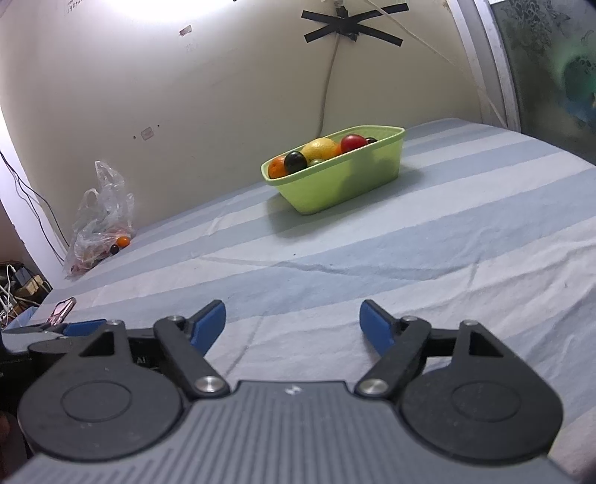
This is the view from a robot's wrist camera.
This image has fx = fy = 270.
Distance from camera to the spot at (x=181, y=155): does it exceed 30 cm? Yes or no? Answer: yes
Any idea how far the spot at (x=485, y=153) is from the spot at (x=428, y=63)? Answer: 31.2 cm
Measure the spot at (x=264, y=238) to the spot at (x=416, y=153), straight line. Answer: 24.4 cm
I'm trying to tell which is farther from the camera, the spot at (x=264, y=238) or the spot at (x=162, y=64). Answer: the spot at (x=162, y=64)
